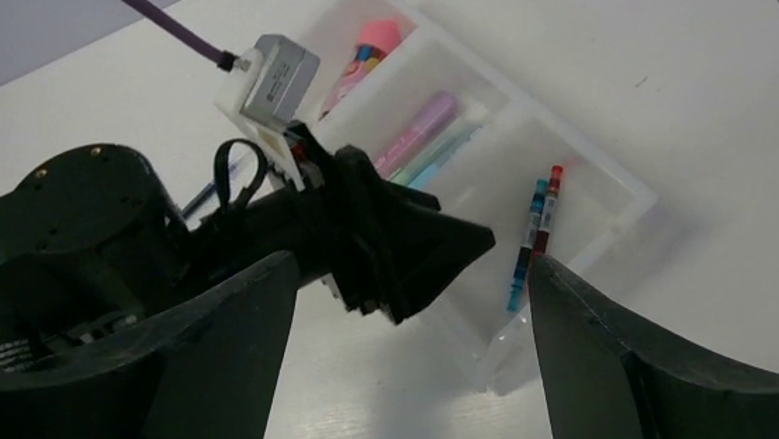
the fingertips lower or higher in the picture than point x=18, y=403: higher
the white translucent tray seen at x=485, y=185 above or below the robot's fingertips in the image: above
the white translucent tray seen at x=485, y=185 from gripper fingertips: 288 mm
